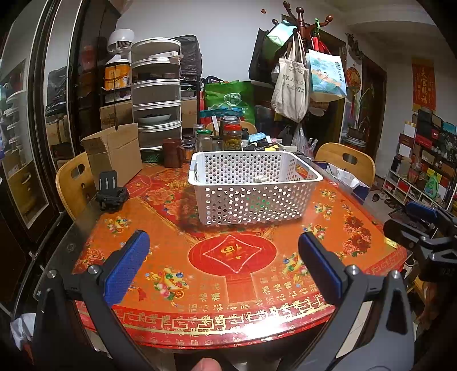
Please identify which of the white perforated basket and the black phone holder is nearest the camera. the white perforated basket
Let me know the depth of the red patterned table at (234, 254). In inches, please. 13.4 inches
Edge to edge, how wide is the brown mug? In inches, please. 3.8 inches
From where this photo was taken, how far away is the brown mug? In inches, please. 27.5 inches
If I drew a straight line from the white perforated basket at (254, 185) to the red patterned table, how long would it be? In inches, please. 5.8 inches
